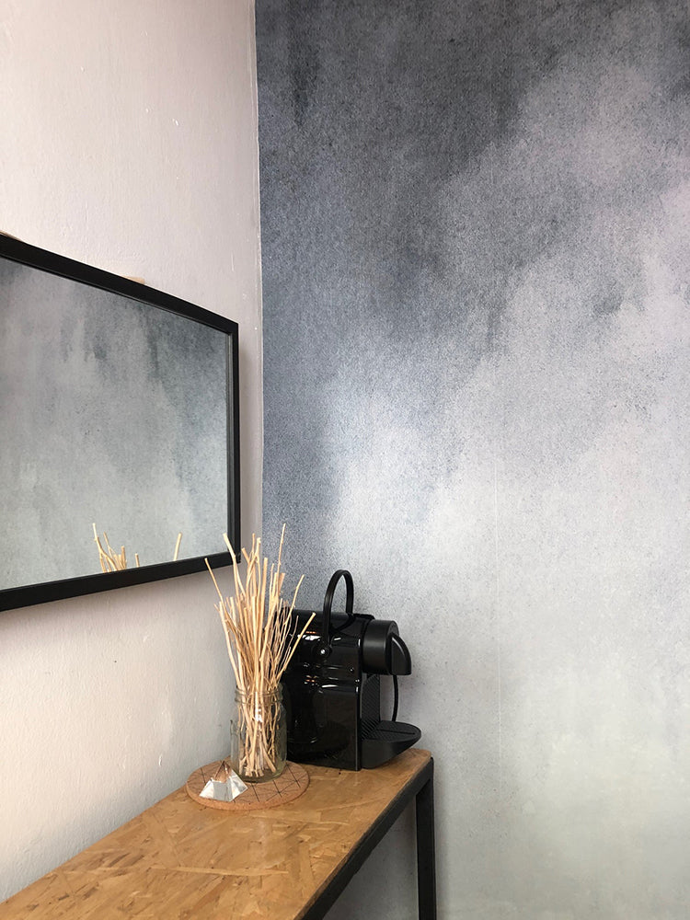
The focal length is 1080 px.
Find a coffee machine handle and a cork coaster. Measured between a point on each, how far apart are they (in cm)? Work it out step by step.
Coffee machine handle: pixel (329, 603), depth ~ 162.9 cm
Cork coaster: pixel (254, 790), depth ~ 151.5 cm
Offset in the image plane ~ 26.9 cm
Depth offset = 162.9 - 151.5 = 11.4 cm
Straight-line distance = sqrt(offset in the image plane**2 + depth offset**2) = sqrt(26.9**2 + 11.4**2) = 29.2 cm
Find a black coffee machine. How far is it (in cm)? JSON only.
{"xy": [345, 688], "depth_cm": 161.1}
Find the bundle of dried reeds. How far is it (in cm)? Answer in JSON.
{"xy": [258, 649], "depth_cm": 154.3}
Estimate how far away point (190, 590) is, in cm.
166.3
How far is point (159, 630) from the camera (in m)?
1.581
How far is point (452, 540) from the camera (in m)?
1.800
